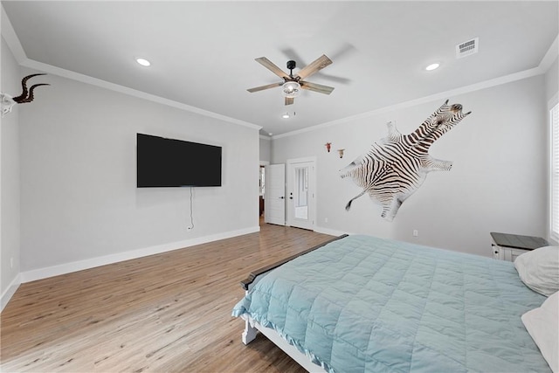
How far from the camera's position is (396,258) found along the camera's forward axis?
1.95m

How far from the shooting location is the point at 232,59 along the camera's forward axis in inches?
103

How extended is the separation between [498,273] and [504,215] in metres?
2.29

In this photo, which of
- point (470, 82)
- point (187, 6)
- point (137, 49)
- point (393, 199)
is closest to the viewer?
point (187, 6)

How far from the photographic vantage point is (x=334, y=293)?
131 centimetres

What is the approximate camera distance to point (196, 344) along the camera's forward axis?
1.69 metres

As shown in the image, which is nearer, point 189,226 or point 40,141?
point 40,141

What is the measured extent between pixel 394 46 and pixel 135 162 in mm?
4152

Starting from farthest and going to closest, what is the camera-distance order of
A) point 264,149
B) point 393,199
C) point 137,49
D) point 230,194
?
point 264,149 → point 230,194 → point 393,199 → point 137,49

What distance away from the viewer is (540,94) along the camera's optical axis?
2.88m

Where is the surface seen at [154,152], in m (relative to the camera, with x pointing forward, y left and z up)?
(3.68, 2.22, 0.60)

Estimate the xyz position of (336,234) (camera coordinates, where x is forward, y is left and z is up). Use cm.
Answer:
(514, -142, -119)

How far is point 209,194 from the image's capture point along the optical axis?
464 cm

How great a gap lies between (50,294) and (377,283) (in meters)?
3.52

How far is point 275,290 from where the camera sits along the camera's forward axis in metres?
1.49

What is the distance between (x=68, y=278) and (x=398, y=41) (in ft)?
16.6

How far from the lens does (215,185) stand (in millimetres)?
4586

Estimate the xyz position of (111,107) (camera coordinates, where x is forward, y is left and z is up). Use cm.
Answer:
(335, 272, 127)

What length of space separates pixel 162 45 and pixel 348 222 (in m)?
4.63

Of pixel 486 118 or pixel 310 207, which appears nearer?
pixel 486 118

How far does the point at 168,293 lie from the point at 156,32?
287 cm

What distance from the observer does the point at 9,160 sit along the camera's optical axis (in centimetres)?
231

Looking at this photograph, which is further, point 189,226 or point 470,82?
point 189,226
